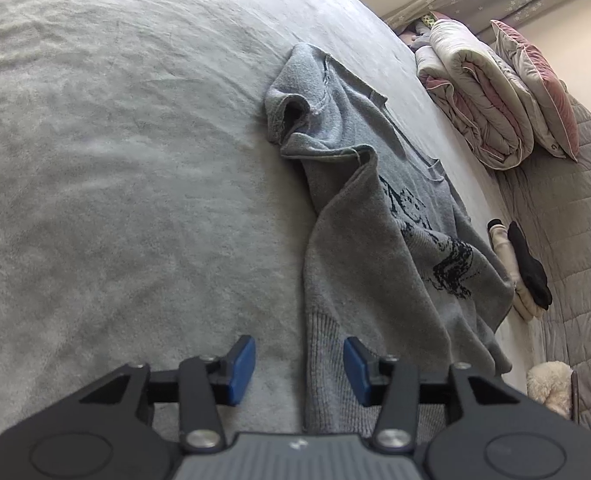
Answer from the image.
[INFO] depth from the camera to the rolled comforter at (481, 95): 857 mm
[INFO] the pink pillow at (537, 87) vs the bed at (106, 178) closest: The bed
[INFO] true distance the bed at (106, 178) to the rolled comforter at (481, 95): 1094 mm
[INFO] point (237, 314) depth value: 156 mm
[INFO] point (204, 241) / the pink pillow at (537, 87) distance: 1171 mm
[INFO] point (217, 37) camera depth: 256 mm
